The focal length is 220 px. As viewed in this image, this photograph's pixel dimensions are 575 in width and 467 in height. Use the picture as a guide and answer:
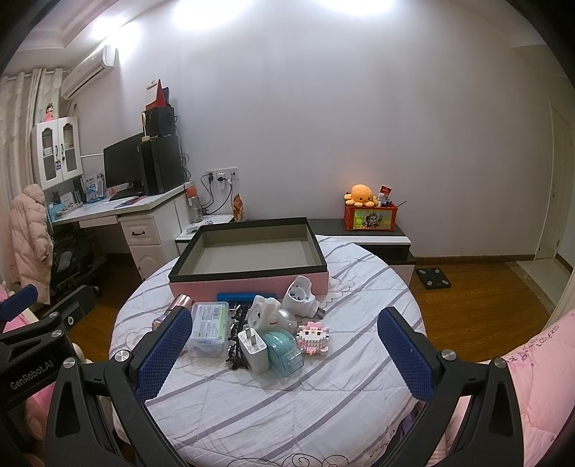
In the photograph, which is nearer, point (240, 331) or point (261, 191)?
point (240, 331)

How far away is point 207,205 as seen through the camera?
1.59 metres

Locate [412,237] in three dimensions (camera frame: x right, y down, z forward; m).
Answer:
(1.016, -0.071, 1.535)

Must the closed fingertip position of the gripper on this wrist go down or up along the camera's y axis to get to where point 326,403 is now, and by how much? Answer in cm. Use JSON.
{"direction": "down", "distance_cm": 14.0}

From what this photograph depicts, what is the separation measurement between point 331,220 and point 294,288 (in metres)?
1.24

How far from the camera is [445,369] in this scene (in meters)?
0.05

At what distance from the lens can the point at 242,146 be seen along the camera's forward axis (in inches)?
54.31

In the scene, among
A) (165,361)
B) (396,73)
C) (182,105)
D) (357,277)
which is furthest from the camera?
(182,105)

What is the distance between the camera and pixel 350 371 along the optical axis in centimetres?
23.6

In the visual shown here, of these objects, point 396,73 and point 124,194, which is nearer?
point 396,73

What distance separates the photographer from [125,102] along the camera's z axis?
4.027 ft

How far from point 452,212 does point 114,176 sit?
2.77 m

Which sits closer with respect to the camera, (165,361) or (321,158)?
(165,361)

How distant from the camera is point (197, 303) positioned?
0.33 m

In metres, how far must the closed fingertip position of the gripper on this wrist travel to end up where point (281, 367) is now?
0.15

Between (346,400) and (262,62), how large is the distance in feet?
5.48

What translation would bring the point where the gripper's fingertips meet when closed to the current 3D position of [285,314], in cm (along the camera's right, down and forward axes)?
(0.2, 5.6, 16.2)

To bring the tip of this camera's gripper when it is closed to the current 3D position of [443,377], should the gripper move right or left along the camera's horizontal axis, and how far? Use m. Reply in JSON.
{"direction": "right", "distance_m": 0.052}

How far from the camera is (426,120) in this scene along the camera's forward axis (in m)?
1.13

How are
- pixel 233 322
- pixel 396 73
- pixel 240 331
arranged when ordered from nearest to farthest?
1. pixel 240 331
2. pixel 233 322
3. pixel 396 73

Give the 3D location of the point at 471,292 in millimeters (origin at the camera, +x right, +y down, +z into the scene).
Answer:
(1455, 352, 1222)

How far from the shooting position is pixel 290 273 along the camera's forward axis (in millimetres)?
359

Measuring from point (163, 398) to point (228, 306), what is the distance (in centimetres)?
17.3

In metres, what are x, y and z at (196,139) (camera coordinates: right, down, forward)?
(-0.622, -0.768, 1.372)

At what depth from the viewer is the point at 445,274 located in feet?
4.77

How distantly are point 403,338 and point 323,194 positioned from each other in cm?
147.1

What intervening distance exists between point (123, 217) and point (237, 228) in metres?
1.02
